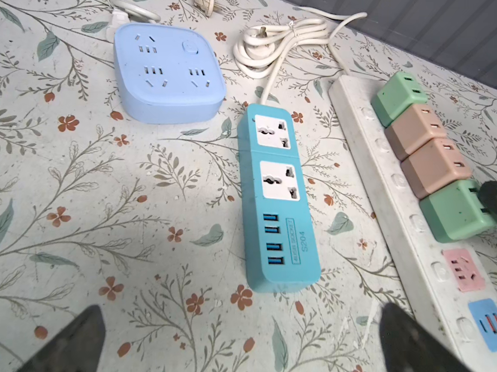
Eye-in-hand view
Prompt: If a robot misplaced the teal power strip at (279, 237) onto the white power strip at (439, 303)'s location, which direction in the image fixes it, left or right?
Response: Left.

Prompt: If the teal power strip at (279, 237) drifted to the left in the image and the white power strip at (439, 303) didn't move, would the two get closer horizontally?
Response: No.

